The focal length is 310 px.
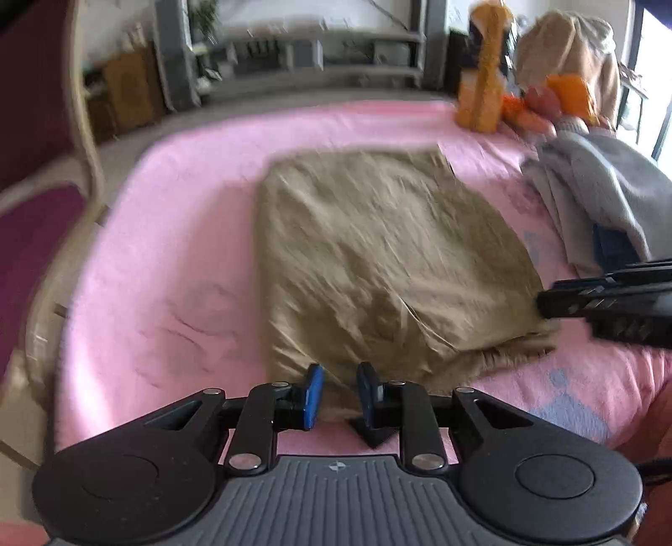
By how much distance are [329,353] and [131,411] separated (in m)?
0.146

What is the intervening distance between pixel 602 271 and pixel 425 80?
92.54 inches

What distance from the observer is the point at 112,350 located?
7.86 inches

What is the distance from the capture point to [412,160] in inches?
11.36

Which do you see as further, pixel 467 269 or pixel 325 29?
pixel 325 29

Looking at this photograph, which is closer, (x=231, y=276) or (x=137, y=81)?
(x=231, y=276)

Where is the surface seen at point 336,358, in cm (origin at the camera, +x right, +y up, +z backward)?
(-0.1, -3.2, -15.9)

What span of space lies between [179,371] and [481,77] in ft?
1.894

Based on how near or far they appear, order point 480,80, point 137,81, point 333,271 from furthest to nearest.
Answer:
point 137,81, point 480,80, point 333,271

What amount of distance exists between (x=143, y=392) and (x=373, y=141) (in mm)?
422

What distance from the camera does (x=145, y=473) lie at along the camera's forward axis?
0.165 ft

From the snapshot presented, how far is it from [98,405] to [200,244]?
17.2cm

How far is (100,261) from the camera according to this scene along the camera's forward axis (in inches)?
10.40

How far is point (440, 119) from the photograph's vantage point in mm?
504

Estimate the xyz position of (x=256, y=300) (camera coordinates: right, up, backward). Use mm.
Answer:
(-62, -3, -232)

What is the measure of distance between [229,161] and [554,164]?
423 mm

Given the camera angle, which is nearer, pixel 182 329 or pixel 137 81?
pixel 182 329

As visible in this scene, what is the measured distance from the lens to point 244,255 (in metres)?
0.263

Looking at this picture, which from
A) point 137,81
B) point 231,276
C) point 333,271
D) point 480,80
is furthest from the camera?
point 137,81

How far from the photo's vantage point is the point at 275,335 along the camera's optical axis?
6.44 inches

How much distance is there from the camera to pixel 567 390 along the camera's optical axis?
0.178 metres

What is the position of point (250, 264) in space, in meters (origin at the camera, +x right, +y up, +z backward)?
(-0.074, 0.027, -0.256)

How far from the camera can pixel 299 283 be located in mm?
181
